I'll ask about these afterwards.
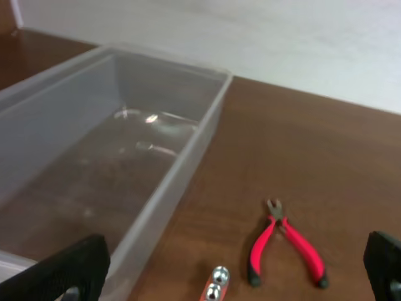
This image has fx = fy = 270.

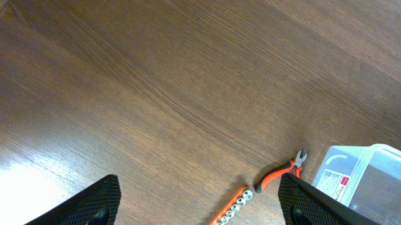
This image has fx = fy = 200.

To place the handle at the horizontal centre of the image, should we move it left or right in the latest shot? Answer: Left.
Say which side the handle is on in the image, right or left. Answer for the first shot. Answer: Right.
